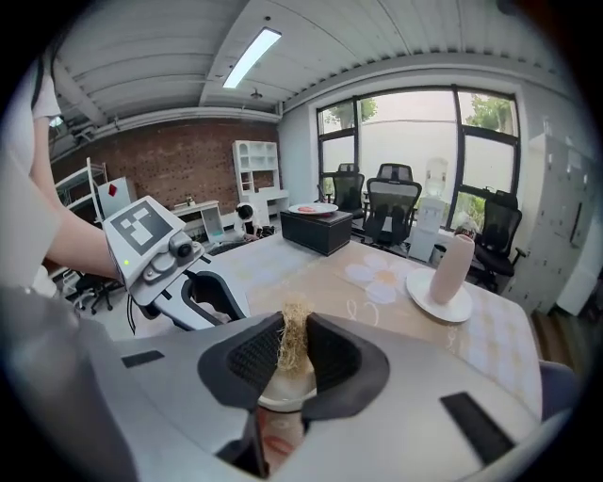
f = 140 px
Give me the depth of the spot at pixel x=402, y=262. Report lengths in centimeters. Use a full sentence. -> The range from the camera to the spot at pixel x=402, y=262 is 32.8 cm.
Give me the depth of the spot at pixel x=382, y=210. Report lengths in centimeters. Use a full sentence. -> The camera is separated from the spot at pixel x=382, y=210 by 132.3 cm.
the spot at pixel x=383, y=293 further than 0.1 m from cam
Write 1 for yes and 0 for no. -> 1
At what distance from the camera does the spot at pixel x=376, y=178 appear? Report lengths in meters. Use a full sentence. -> The spot at pixel x=376, y=178 is at a depth of 1.182 m.
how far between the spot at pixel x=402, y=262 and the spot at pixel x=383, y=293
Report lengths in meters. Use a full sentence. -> Measured point to point, the spot at pixel x=402, y=262 and the spot at pixel x=383, y=293 are 0.148 m apart.
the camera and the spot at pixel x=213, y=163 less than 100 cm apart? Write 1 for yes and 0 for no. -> 0
